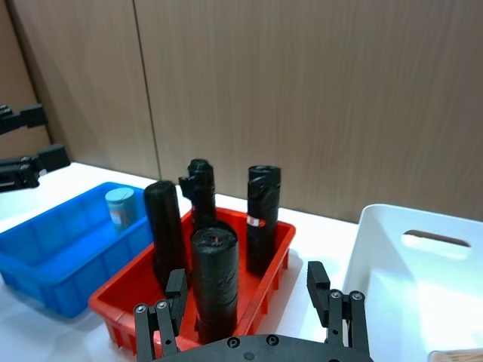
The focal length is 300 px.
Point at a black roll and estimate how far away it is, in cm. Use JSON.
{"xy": [213, 244], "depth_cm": 26.5}
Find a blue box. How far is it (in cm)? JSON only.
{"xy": [59, 256], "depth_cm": 49.8}
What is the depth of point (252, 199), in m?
0.409
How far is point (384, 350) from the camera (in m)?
0.345
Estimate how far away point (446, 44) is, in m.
0.410
